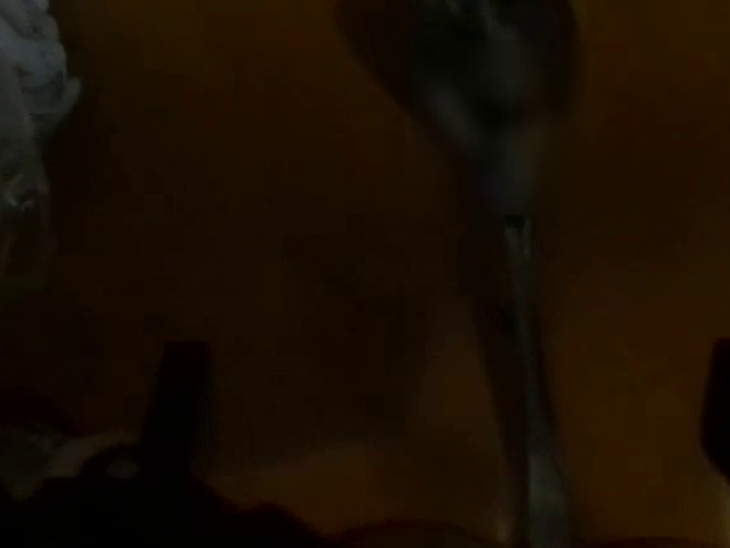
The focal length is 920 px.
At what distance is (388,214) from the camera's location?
0.221 metres

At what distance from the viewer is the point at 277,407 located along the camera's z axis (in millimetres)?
256

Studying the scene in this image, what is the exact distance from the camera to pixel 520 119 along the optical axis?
198 millimetres

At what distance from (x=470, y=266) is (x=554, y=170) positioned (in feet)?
0.102

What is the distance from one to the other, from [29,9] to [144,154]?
0.142 feet

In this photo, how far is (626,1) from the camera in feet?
0.615

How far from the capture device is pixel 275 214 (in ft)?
0.744

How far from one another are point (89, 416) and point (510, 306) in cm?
13.1

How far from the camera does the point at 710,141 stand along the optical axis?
19.8 cm

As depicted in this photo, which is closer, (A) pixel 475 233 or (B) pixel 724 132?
(B) pixel 724 132

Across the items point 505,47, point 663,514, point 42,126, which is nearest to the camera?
point 505,47

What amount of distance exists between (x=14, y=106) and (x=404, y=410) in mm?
125

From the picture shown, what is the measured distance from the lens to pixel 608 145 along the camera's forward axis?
0.663 ft

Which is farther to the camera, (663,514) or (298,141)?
(663,514)

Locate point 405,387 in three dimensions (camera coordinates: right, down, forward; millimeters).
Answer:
(10, 30, 244)

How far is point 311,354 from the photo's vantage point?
24.5cm

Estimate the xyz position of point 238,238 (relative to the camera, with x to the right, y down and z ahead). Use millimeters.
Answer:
(-32, -9, 233)

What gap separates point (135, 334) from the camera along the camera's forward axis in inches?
10.00

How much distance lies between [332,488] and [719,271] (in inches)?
4.76

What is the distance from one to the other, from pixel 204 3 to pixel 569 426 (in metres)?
0.137

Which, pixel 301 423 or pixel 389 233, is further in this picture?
pixel 301 423

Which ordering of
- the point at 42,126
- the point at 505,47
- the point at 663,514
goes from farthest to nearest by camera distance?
1. the point at 663,514
2. the point at 42,126
3. the point at 505,47

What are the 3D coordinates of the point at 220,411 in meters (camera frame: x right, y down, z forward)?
(-0.041, 0.039, 0.261)
